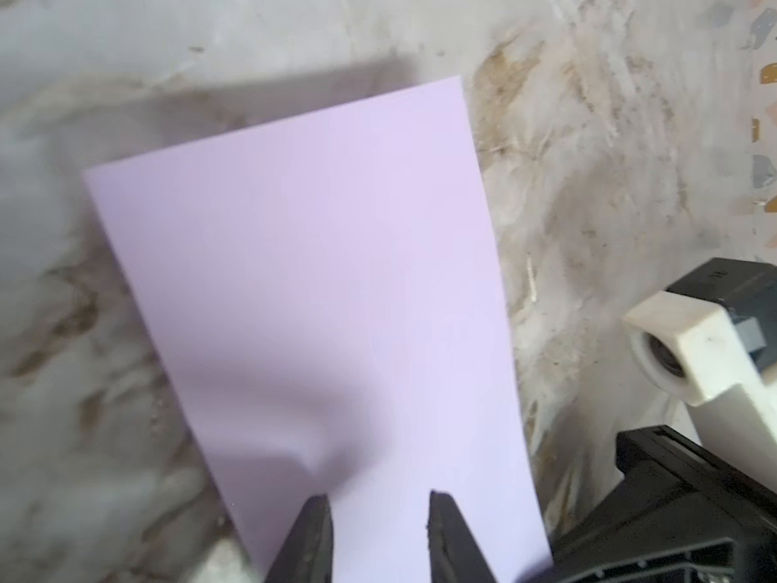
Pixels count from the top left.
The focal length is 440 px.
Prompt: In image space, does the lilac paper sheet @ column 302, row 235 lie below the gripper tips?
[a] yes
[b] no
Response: [b]

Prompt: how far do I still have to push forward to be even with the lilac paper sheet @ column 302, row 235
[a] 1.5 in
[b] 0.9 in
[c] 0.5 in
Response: [a]

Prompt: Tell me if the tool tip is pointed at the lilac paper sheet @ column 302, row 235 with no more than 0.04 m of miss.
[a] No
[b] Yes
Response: [a]

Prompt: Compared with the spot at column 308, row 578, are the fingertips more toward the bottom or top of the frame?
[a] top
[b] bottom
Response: [a]

